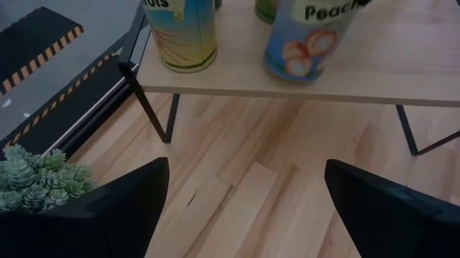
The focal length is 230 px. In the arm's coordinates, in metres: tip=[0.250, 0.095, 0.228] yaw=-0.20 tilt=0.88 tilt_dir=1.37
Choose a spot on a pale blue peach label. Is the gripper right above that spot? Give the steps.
Pale blue peach label: pixel (309, 36)
Where the gripper would land: (239, 234)
Gap right in the image ≈ 0.057 m
Gap up in the image ≈ 0.134 m
Image right, in the arm's axes = (cos(yaw), sin(yaw)) = (cos(-0.20), sin(-0.20)) = (0.980, -0.199)
Image up, in the arm's axes = (-sin(yaw), cos(yaw)) = (0.199, 0.980)
Move = gap right × image right + gap up × image up = 0.057 × (0.980, -0.199) + 0.134 × (0.199, 0.980) = (0.083, 0.120) m
Target = tip + move = (0.250, 0.095) + (0.083, 0.120) = (0.333, 0.215) m
Distance to move = √(0.083² + 0.120²) = 0.146 m
Lined up (within 0.02 m)? 0.146 ≥ 0.02, so no
